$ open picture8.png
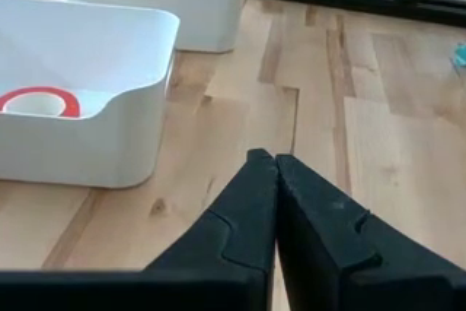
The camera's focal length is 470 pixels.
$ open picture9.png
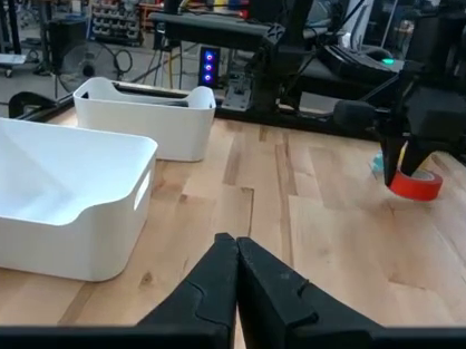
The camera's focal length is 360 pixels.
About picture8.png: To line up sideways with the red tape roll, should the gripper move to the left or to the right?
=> Left
